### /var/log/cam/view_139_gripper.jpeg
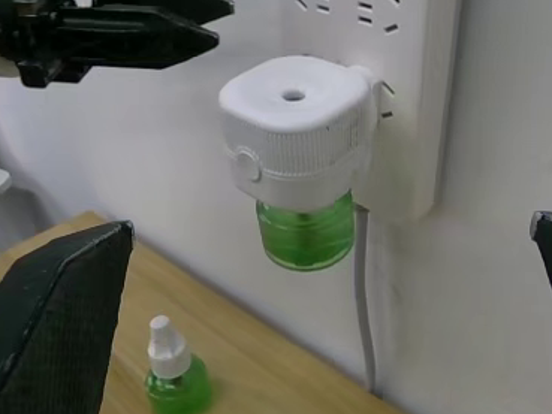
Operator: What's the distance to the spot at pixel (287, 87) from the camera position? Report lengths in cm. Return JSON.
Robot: {"value_cm": 23}
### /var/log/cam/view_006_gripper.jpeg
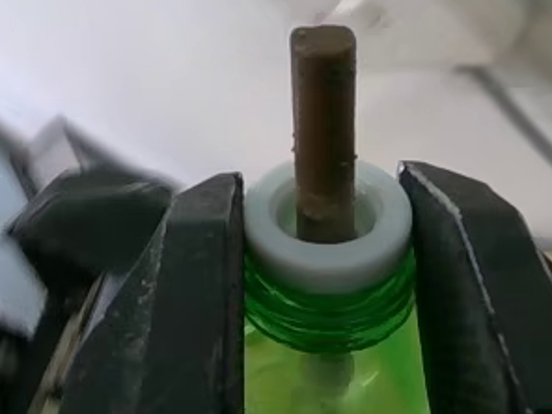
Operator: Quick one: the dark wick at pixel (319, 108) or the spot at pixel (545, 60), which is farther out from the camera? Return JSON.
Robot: {"value": "spot at pixel (545, 60)"}
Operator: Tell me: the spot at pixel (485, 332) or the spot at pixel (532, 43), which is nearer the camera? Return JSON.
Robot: {"value": "spot at pixel (485, 332)"}
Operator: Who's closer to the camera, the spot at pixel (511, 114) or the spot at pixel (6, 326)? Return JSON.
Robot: {"value": "spot at pixel (6, 326)"}
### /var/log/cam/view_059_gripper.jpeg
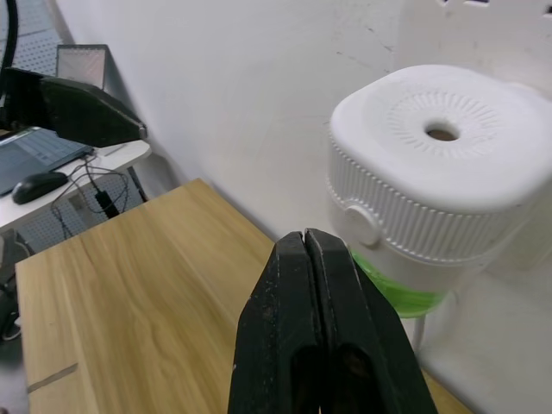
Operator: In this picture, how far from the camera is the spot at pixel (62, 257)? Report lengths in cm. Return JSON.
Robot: {"value_cm": 46}
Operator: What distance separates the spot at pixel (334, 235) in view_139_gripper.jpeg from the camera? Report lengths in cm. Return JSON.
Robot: {"value_cm": 25}
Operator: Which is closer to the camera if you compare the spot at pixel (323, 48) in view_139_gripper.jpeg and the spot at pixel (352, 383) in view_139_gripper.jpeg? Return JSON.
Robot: {"value": "spot at pixel (323, 48) in view_139_gripper.jpeg"}
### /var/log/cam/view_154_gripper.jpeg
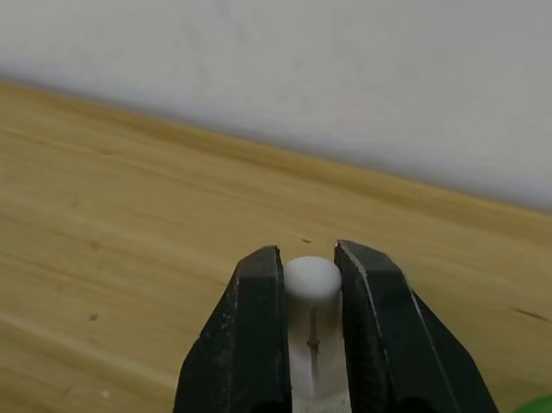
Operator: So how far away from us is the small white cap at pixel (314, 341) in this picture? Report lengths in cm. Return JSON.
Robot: {"value_cm": 9}
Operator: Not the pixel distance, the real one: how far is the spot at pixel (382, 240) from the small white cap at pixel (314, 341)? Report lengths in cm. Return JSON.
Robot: {"value_cm": 8}
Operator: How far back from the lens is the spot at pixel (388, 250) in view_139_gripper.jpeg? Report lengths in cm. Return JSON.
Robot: {"value_cm": 35}
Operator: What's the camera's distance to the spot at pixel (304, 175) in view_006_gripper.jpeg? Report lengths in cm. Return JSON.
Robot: {"value_cm": 9}
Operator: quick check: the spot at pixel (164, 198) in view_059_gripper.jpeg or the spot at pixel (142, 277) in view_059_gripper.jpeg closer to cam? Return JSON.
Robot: {"value": "spot at pixel (142, 277) in view_059_gripper.jpeg"}
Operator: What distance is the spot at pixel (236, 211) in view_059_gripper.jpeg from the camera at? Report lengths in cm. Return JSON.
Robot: {"value_cm": 50}
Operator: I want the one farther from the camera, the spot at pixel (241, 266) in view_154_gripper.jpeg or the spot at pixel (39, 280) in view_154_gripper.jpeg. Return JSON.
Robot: {"value": "spot at pixel (39, 280) in view_154_gripper.jpeg"}
